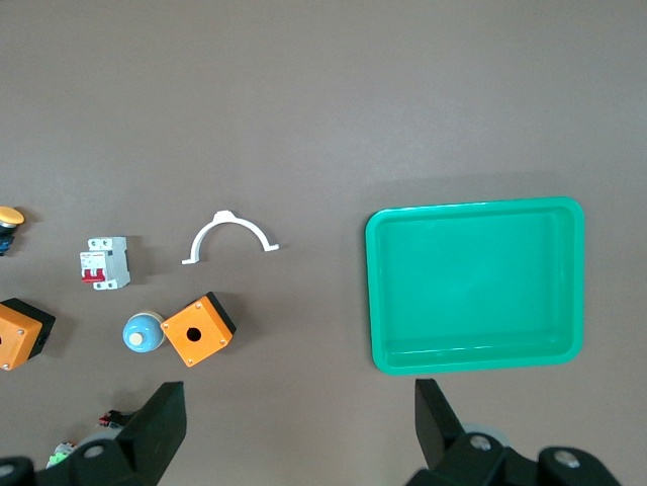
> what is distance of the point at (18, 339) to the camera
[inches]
around 22.7 inches
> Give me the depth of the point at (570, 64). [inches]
around 23.0 inches
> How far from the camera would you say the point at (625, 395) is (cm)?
around 65.0 centimetres
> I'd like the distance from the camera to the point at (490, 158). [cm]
around 60.3 centimetres
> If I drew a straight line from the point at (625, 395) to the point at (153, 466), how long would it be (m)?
around 0.789 metres
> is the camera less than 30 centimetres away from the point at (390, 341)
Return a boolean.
false
